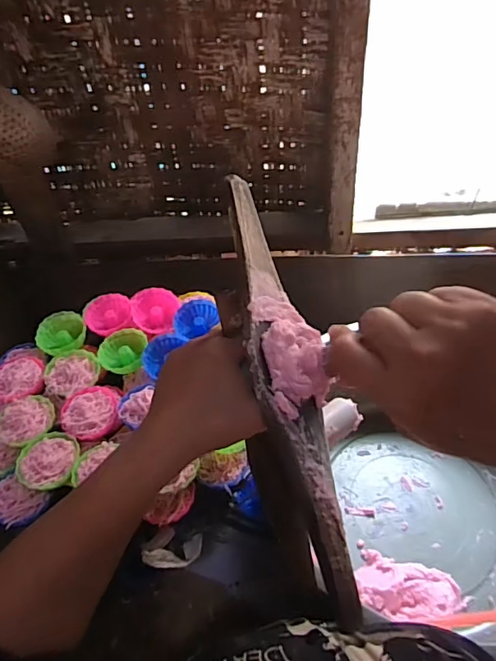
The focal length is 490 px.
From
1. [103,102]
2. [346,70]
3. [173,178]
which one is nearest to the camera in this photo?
[346,70]

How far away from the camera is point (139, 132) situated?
868 mm

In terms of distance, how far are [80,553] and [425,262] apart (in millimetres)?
748

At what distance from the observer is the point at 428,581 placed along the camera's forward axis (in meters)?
0.602

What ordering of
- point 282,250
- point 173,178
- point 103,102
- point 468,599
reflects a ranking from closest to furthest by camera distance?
1. point 468,599
2. point 103,102
3. point 173,178
4. point 282,250

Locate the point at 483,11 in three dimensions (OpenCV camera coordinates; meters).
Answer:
(0.390, -0.528, 0.817)

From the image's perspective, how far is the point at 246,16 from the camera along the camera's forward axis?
720mm

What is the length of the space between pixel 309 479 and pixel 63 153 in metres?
0.827

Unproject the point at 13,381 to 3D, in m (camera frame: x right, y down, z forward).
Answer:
(-0.267, 0.058, 0.561)

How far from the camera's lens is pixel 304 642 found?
0.361 m

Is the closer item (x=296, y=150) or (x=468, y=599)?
(x=468, y=599)

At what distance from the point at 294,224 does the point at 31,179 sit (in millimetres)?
481

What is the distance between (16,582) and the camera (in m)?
0.309

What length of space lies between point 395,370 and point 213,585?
522mm

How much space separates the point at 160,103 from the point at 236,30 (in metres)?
0.172

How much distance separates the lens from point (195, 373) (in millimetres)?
317

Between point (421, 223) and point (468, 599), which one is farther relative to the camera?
point (421, 223)

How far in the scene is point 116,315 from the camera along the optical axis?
64.3 centimetres

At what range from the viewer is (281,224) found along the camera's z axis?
989mm

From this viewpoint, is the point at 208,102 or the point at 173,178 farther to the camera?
the point at 173,178

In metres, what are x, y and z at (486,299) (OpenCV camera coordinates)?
(0.115, -0.015, 0.237)

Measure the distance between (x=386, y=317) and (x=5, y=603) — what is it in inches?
11.30

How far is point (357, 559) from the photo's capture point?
0.641 m
